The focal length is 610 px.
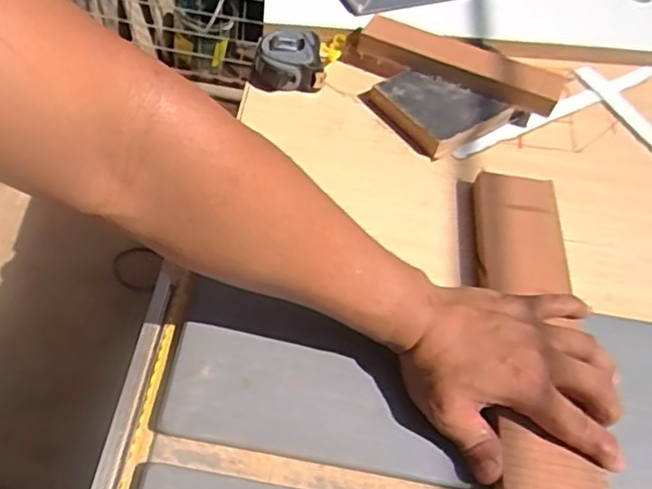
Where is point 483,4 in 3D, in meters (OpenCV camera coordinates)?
(0.185, -0.288, 0.752)

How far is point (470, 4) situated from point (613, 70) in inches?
6.97

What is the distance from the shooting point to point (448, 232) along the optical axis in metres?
0.541

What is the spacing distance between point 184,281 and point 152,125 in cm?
21.8

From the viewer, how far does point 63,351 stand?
1.285m

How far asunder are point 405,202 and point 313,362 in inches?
7.40

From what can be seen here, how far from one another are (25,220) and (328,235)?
130.2 cm

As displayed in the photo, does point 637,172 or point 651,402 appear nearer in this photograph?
point 651,402

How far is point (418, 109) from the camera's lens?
61.3 cm

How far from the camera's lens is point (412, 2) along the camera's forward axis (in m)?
0.733

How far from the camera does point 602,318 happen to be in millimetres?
509

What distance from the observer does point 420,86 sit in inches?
24.92

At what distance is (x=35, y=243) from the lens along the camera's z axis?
141.3 centimetres

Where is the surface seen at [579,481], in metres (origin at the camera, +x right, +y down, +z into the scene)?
(0.158, 0.150, 0.403)

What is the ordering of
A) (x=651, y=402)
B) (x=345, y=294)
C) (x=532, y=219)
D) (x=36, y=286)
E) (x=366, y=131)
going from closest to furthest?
(x=345, y=294) → (x=651, y=402) → (x=532, y=219) → (x=366, y=131) → (x=36, y=286)

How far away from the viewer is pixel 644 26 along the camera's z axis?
2.380ft

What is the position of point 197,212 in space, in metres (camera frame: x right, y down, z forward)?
(-0.067, -0.017, 0.310)

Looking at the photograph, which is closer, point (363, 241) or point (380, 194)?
point (363, 241)

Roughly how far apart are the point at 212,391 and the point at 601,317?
0.314 metres

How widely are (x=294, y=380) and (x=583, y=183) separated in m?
0.346

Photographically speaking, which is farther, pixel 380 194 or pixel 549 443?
pixel 380 194

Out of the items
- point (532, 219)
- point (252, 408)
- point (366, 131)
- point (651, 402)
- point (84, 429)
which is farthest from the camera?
point (84, 429)

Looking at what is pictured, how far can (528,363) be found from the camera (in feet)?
1.339
